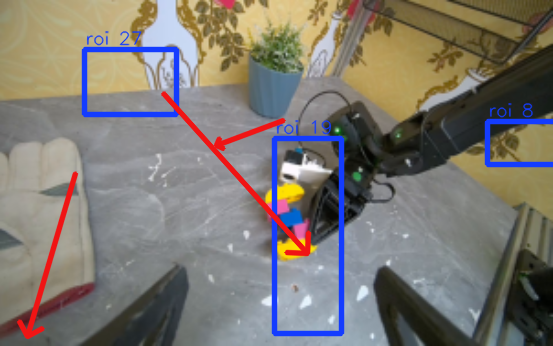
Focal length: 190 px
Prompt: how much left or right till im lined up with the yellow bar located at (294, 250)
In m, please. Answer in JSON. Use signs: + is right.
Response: {"right_m": 0.022}

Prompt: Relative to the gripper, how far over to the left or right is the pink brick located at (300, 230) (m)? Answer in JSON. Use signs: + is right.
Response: {"right_m": 0.032}

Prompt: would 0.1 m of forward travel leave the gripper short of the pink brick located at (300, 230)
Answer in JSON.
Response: {"value": true}

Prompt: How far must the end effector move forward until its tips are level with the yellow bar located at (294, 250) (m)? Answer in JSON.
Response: {"value_m": 0.126}

